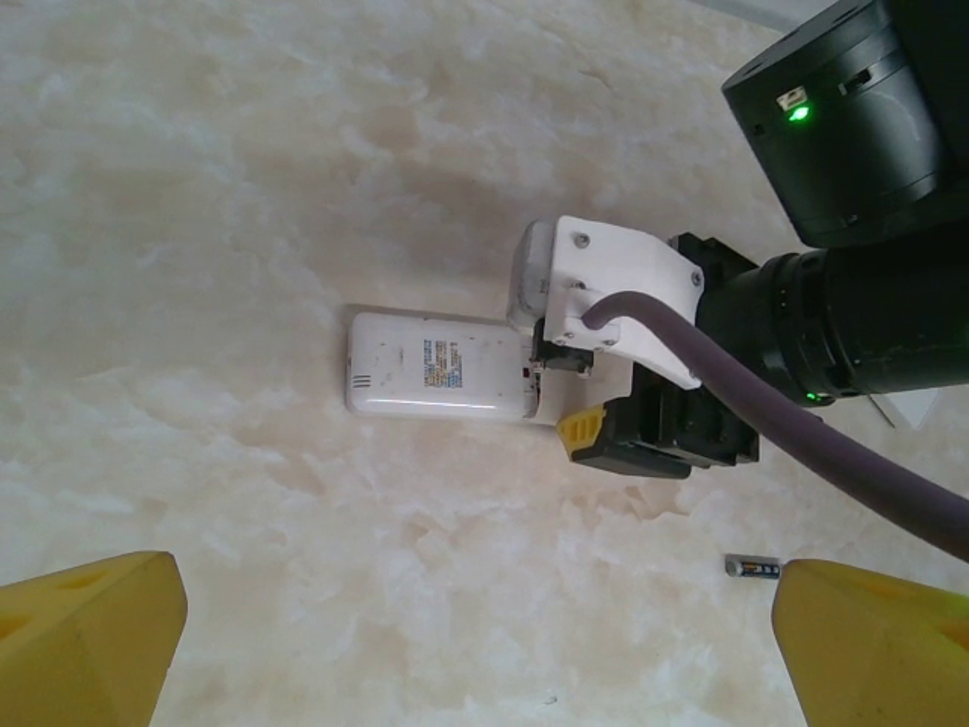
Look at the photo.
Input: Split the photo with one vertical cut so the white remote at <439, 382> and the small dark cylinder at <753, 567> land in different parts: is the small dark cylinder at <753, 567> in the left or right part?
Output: right
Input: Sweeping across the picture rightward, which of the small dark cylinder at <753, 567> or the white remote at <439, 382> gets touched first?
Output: the white remote
